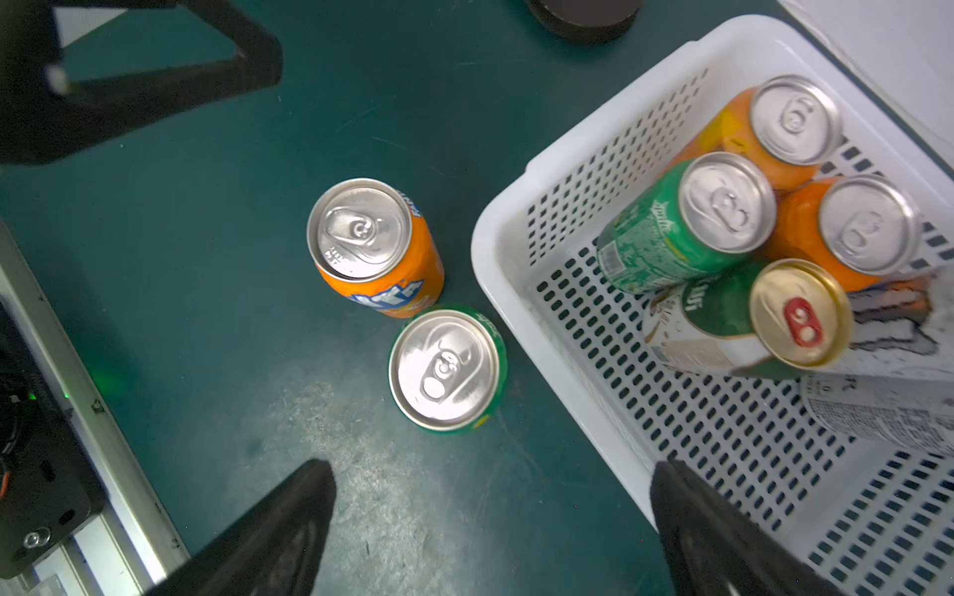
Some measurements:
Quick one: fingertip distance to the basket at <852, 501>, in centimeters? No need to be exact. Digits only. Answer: 34
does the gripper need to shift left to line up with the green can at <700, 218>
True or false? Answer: False
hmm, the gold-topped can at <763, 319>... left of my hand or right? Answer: right
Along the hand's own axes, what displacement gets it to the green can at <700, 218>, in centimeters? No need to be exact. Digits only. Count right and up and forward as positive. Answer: (11, 4, 12)
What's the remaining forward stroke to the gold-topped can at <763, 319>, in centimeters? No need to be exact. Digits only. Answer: 9
